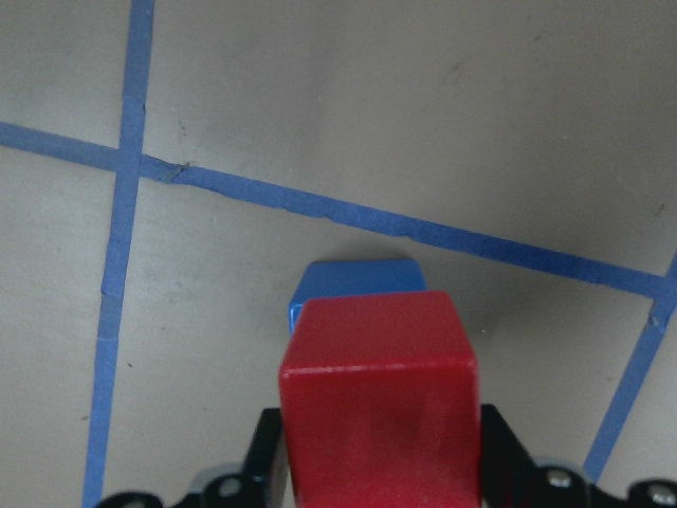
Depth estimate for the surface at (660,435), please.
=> I'd say 22.8 cm.
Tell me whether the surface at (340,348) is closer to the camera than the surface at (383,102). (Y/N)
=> Y.
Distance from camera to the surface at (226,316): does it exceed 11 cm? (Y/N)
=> Y.
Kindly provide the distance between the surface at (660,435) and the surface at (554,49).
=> About 18.2 cm.
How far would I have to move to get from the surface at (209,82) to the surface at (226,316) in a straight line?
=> Roughly 10.2 cm.
